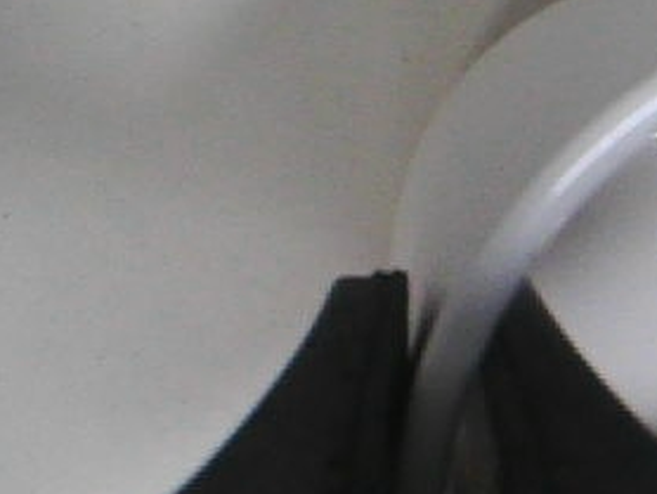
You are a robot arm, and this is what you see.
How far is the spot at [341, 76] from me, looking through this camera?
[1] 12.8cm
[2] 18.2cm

[2]

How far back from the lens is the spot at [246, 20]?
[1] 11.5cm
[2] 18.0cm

[2]

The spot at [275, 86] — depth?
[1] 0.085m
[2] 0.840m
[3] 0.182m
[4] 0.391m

[3]

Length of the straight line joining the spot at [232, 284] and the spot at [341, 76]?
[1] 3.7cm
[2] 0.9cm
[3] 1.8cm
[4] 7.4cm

[1]

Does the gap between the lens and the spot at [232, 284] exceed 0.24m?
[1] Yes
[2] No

[2]

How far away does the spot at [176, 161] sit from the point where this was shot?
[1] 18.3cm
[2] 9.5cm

[1]

